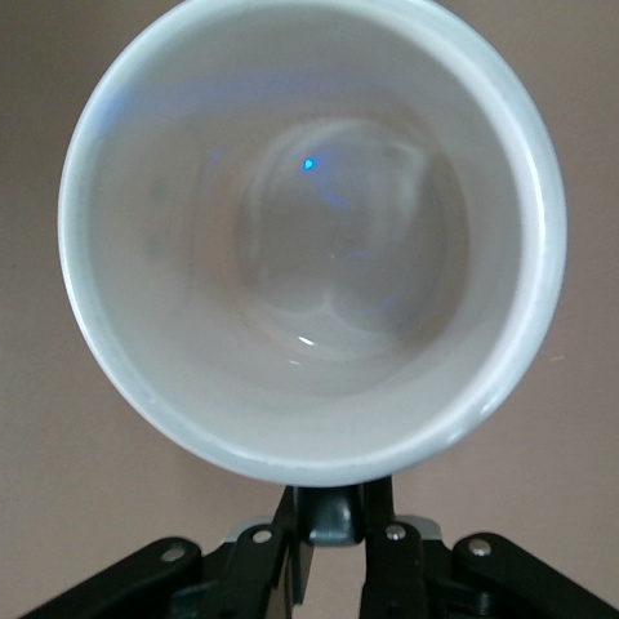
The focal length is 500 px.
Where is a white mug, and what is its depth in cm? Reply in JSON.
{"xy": [312, 212], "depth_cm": 17.5}
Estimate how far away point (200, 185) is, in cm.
14.8
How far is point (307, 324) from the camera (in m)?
0.179
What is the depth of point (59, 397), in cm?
19.1
